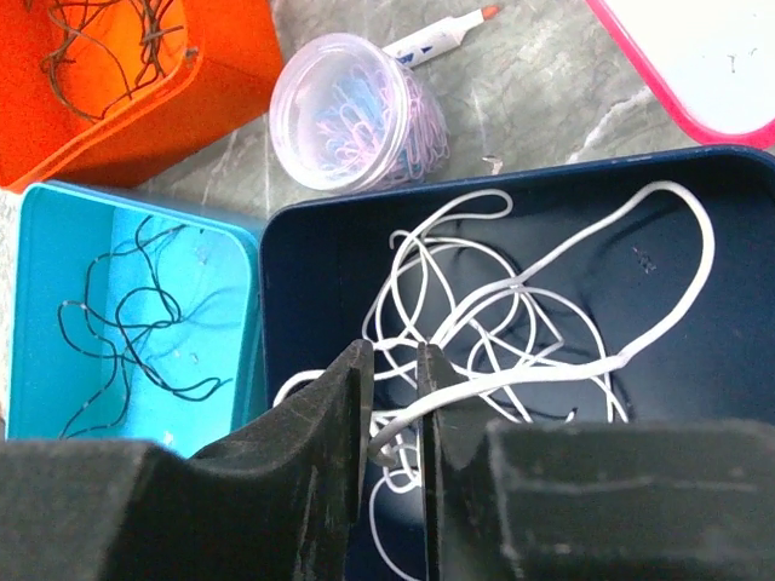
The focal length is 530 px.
If the goal is to get the blue tray located at column 728, row 368 nearer the photo's vertical midline, should I tap its left or right side?

Right.

If this photo were rotated 360 degrees, which side would the orange tray located at column 125, row 162 be on, right or left?

Left.

